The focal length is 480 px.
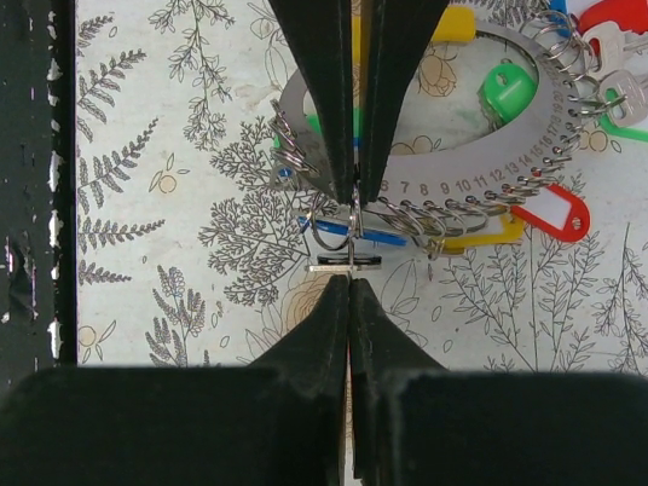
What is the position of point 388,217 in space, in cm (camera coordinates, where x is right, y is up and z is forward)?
(2.1, 0.9, 15.6)

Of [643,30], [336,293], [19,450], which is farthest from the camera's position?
[643,30]

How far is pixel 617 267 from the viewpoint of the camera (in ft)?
0.686

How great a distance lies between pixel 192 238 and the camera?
0.205 metres

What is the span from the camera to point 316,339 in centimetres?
9.5

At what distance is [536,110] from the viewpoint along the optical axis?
18.0 cm

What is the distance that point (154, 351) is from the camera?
8.15 inches

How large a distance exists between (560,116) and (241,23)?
13.7cm

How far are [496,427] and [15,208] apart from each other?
0.223 m

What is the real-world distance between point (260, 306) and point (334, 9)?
5.56 inches

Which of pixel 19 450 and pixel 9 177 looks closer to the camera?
pixel 19 450

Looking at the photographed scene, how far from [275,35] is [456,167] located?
0.328 feet

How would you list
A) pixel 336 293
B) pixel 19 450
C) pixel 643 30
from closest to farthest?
pixel 19 450
pixel 336 293
pixel 643 30

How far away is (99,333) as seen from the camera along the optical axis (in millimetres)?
206

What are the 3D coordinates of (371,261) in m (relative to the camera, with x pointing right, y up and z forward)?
(0.017, -0.006, 0.164)

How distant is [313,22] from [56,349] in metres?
0.181

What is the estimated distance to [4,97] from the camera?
0.201 m

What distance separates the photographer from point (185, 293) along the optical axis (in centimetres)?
20.6

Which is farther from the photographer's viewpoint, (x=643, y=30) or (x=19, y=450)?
(x=643, y=30)

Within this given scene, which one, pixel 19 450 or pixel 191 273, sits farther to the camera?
pixel 191 273

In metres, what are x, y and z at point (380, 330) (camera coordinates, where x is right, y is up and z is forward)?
(0.012, -0.018, 0.099)

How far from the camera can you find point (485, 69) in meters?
0.204

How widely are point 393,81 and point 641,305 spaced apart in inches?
7.13
